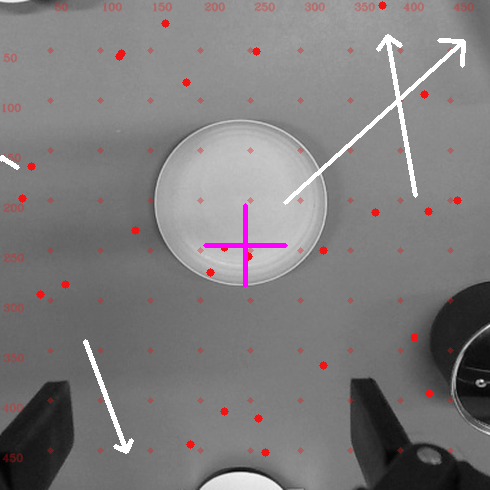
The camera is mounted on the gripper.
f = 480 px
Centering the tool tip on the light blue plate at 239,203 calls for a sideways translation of 0.9 centimetres right.
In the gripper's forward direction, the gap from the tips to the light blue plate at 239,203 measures 41.8 centimetres.
